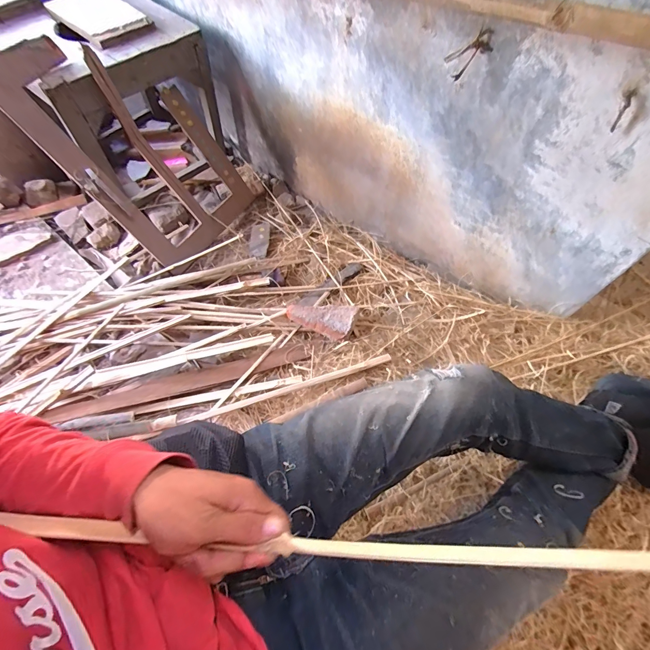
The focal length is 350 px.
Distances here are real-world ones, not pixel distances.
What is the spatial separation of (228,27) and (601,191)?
0.985 m

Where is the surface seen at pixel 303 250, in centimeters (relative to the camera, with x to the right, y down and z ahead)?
(-6.8, -23.4, 107.9)

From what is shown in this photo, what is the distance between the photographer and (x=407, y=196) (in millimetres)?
911

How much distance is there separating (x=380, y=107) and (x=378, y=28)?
0.145 m

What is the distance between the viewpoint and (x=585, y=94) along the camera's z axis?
53.9cm

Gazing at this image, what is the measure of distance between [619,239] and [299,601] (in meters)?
0.794

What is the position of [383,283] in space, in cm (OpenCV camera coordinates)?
(16.7, -12.0, 98.4)

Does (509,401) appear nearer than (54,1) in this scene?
Yes

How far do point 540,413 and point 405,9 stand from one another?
745mm

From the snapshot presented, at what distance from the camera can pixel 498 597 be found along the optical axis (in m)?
0.450

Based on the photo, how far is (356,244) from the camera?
1062mm

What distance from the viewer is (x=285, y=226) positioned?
44.57 inches

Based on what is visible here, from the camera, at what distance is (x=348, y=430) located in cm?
48.1

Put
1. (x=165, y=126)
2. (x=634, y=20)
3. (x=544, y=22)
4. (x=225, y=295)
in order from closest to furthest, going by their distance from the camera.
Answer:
(x=634, y=20), (x=544, y=22), (x=225, y=295), (x=165, y=126)

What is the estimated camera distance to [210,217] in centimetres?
109.4

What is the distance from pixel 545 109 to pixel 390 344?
557 mm

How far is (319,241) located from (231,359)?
0.448 metres

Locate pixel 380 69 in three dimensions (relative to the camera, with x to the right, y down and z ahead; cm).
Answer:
(11.9, -54.2, 72.2)

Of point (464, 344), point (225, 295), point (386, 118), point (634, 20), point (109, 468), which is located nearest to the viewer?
point (109, 468)

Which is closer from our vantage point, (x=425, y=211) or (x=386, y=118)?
(x=386, y=118)

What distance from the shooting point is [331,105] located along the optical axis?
862mm

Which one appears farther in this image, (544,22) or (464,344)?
(464,344)

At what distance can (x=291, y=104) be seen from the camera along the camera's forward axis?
0.945 meters
